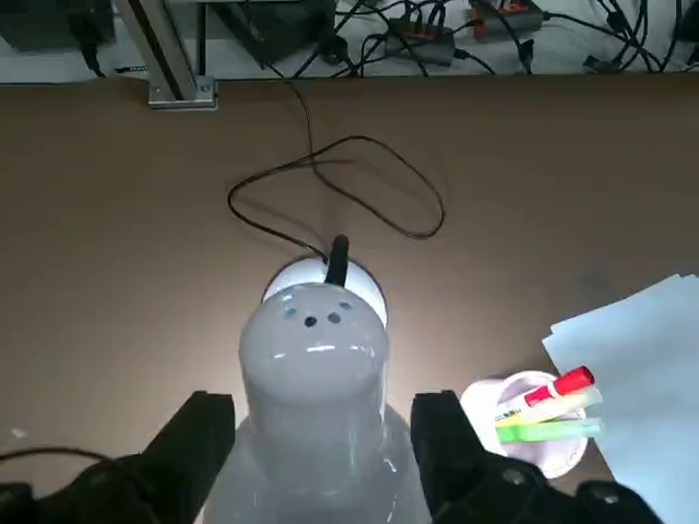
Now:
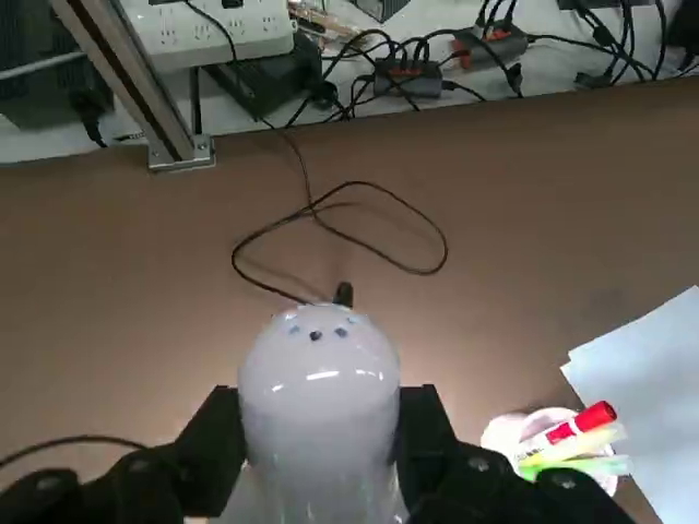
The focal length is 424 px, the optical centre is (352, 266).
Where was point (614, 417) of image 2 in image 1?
[592, 382]
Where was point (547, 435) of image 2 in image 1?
[526, 397]
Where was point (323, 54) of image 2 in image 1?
[337, 7]
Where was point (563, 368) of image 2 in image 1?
[544, 340]
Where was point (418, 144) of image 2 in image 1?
[425, 109]
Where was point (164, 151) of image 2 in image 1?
[166, 88]
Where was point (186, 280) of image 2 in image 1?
[179, 220]
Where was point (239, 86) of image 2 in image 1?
[249, 28]
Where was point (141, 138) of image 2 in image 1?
[142, 71]
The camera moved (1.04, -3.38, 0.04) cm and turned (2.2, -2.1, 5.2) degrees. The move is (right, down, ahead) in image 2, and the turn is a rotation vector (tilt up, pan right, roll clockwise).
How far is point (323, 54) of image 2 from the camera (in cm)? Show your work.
Same point in image 1: (337, 7)
Lens distortion: small
With the camera's turn undone = (337, 7) rotated by (-2.2, 2.1, -5.2) degrees = (331, 31)
Parallax in y = 31 − 54 = -23 px
Pixels from centre = 31 − 266 = -235 px
Depth = (focal length × move down − pixels from centre × move ahead) / parallax = (424 × (-3.38) − (-235) × 0.04) / (-23) = (-1433.12 − (-9.4)) / (-23) = -1423.72 / (-23) = 61.9 cm
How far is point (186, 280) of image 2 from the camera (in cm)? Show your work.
Same point in image 1: (179, 220)
Lens distortion: small
With the camera's turn undone = (179, 220) rotated by (-2.2, 2.1, -5.2) degrees = (195, 252)
Parallax in y = 252 − 280 = -28 px
Pixels from centre = 252 − 266 = -14 px
Depth = (focal length × move down − pixels from centre × move ahead) / parallax = (424 × (-3.38) − (-14) × 0.04) / (-28) = (-1433.12 − (-0.56)) / (-28) = -1432.56 / (-28) = 51.2 cm
